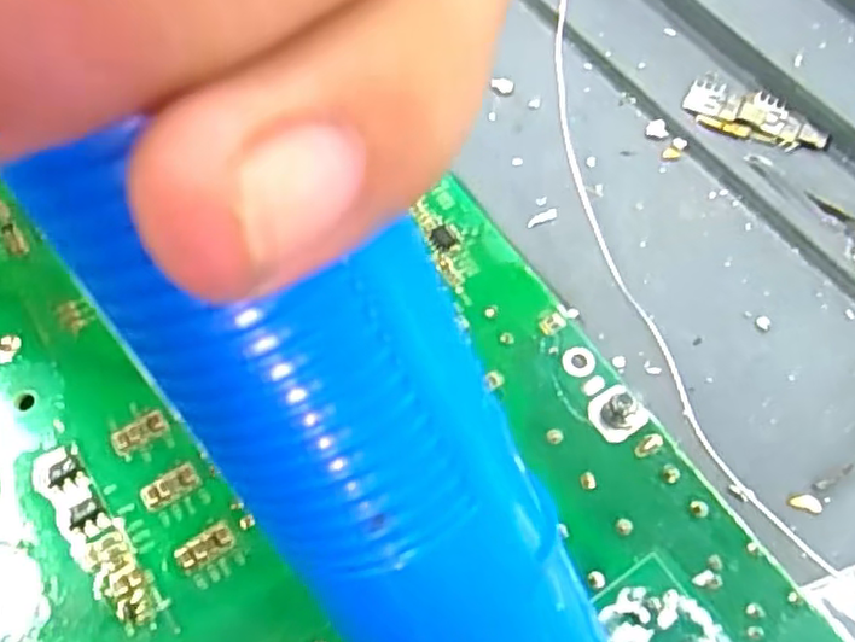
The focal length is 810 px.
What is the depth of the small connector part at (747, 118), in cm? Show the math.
Opposite edges: (684, 96), (829, 139)
True span ≈ 4.4 cm
Span in the image = √((829 - 684)² + (139 - 96)²) = 151 px
Distance = focal length · true span / span in the image = 810 · 4.4 / 151 = 23.6 cm
